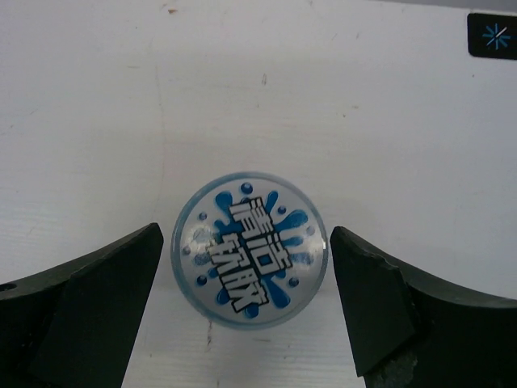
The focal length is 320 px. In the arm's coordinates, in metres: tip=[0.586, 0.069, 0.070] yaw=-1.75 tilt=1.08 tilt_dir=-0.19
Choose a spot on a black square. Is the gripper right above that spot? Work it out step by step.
Black square: pixel (491, 35)
Where the gripper would land: (245, 234)
Offset right in the picture ≈ 0.173 m
Offset up in the picture ≈ 0.146 m
Picture right, in the arm's axes = (cos(yaw), sin(yaw)) = (cos(-1.75), sin(-1.75)) = (-0.178, -0.984)
Picture up, in the arm's axes = (-sin(yaw), cos(yaw)) = (0.984, -0.178)
Move = offset right · picture right + offset up · picture up = 0.173 · (-0.178, -0.984) + 0.146 · (0.984, -0.178) = (0.113, -0.196) m
Goal = tip + move = (0.586, 0.069) + (0.113, -0.196) = (0.699, -0.127) m
Distance to move = √(0.113² + (-0.196)²) = 0.226 m
Lined up (within 0.02 m)? 0.226 ≥ 0.02, so no
